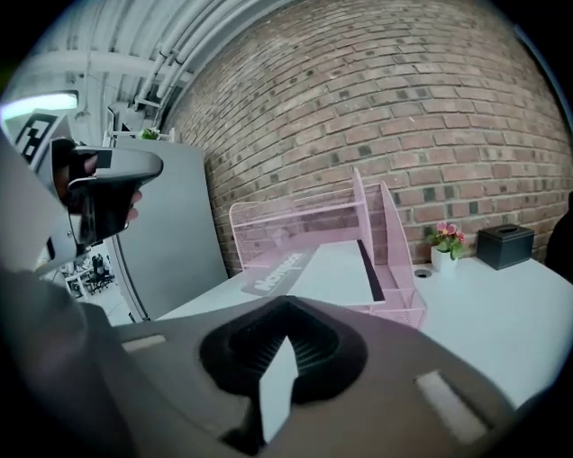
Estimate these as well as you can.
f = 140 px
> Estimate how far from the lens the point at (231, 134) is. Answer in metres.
The point at (231, 134) sits about 0.640 m away.
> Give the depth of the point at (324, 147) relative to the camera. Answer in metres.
Roughly 0.440 m from the viewpoint.
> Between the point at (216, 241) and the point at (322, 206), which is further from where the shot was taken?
The point at (216, 241) lies farther out.
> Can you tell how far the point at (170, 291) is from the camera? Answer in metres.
The depth is 0.502 m.
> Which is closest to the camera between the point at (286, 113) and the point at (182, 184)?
the point at (286, 113)
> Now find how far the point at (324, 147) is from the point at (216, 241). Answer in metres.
They're about 0.744 m apart.
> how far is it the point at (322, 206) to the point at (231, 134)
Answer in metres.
I'd say 0.637 m.
